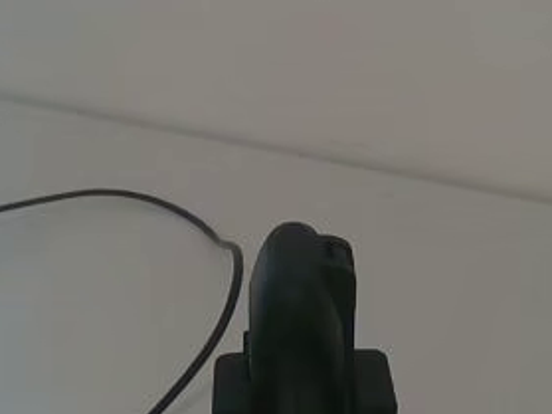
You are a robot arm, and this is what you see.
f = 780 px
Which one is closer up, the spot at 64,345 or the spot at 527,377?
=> the spot at 527,377
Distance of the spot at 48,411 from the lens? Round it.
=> 39cm
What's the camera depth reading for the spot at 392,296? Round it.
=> 43cm
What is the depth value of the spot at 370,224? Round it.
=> 49cm
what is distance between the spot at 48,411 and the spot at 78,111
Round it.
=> 41cm
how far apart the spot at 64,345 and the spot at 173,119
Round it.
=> 29cm
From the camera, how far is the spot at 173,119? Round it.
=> 68cm
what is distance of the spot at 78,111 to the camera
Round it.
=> 74cm
